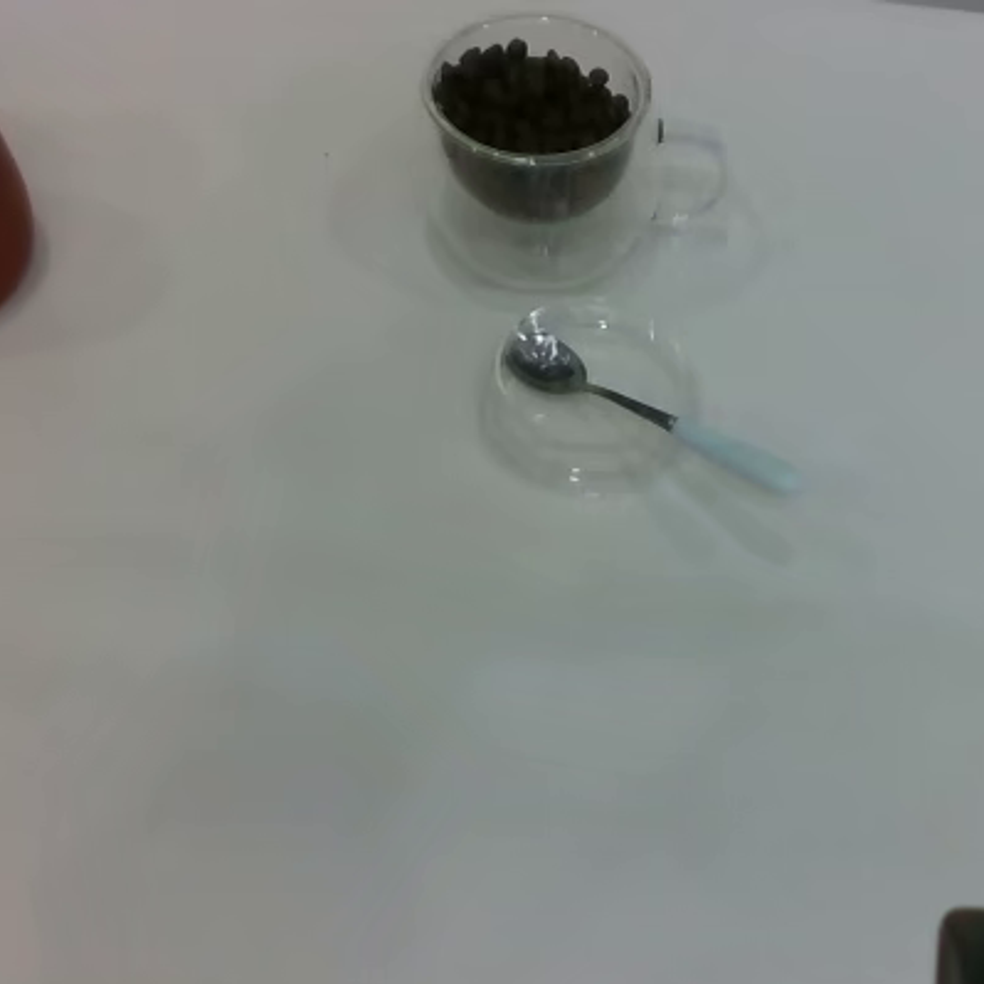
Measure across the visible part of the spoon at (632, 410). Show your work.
True span ≈ 12.7 cm
Edges: (508, 342), (787, 495)
Span in pixels = √((787 - 508)² + (495 - 342)²) = 318 px
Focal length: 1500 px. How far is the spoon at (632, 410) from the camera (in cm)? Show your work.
Distance from the camera = focal length × true span / span in pixels = 1500 × 12.7 / 318 = 59.9 cm
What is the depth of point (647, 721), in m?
0.518
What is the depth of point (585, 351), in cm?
60.3
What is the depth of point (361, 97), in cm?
66.8
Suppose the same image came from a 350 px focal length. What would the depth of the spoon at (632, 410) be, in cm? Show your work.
Distance from the camera = focal length × true span / span in pixels = 350 × 12.7 / 318 = 14.0 cm
